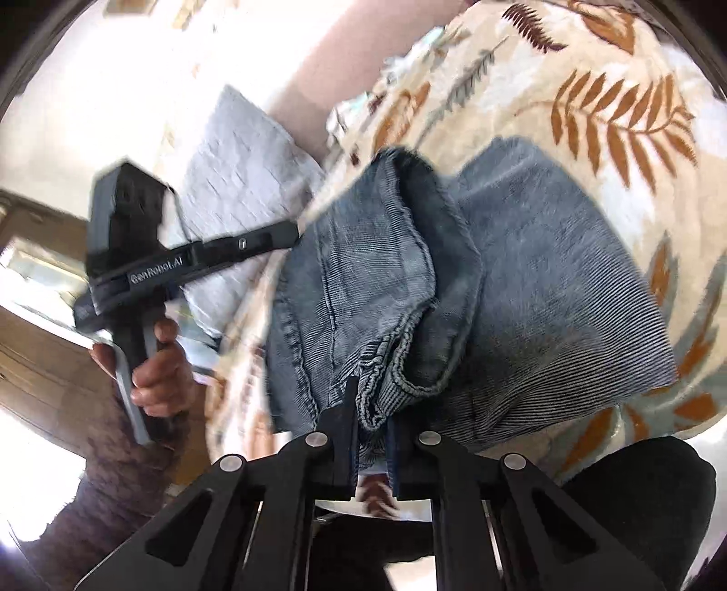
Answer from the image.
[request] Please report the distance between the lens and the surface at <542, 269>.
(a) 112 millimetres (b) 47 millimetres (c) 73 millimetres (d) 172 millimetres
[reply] (a)
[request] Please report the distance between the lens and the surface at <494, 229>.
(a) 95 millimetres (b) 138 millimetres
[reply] (b)
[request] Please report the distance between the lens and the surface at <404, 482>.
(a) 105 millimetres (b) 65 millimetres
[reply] (b)
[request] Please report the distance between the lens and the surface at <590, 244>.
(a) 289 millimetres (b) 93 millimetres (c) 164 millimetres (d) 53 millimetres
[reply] (b)
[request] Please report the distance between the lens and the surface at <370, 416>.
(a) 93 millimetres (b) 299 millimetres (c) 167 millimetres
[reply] (a)
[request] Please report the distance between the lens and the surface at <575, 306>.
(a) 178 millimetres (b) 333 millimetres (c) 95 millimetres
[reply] (c)
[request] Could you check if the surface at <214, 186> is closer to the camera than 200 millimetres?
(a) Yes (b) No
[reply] (b)
